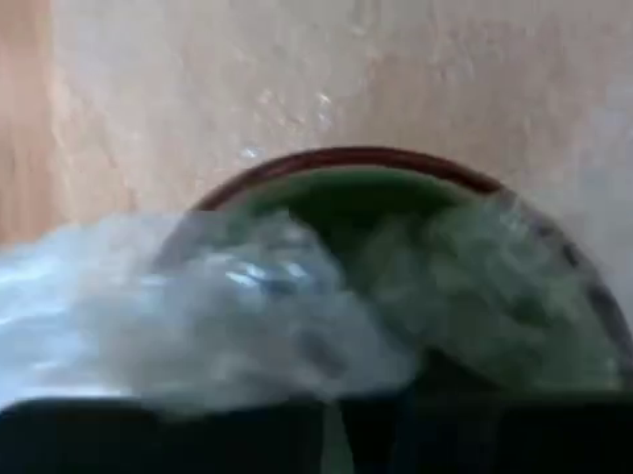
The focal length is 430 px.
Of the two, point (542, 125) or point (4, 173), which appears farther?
point (4, 173)

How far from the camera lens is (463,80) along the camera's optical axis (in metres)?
0.16

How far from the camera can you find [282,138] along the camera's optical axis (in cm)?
17.7

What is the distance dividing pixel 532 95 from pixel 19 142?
0.775 ft

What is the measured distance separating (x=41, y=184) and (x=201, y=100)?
99mm

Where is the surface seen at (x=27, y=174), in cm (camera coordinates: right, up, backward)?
(-15.0, 3.2, -21.1)

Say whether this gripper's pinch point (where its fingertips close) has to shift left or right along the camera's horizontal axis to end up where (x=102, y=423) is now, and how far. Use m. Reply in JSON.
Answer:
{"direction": "left", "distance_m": 0.020}

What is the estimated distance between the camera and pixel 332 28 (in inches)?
6.69

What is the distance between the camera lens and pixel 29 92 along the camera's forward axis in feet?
0.68

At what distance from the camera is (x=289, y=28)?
6.85 inches

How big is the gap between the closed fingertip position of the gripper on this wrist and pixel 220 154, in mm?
103

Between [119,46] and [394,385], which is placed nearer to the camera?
[394,385]

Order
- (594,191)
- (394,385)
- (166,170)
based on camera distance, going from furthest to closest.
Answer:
1. (166,170)
2. (594,191)
3. (394,385)

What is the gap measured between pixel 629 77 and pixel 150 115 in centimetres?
18.4

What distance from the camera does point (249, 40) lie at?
0.18m

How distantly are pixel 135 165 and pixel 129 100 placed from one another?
3.0cm

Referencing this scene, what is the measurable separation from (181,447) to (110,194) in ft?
0.62

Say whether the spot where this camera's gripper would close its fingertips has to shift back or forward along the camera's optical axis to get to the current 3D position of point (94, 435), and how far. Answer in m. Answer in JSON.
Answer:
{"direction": "back", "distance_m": 0.076}

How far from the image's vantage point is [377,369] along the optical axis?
0.07 metres

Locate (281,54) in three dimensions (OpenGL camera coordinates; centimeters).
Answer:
(-1.5, 7.5, -17.5)

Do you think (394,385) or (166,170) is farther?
(166,170)

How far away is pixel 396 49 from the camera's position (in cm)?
16.5

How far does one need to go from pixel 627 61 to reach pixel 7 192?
0.28m

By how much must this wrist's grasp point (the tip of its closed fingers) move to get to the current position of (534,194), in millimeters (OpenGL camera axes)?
(73, 34, -46)

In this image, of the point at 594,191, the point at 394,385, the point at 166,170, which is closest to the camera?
the point at 394,385

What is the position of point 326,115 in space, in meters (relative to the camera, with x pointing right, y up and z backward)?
(0.004, 0.049, -0.172)

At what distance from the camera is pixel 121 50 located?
19.3 cm
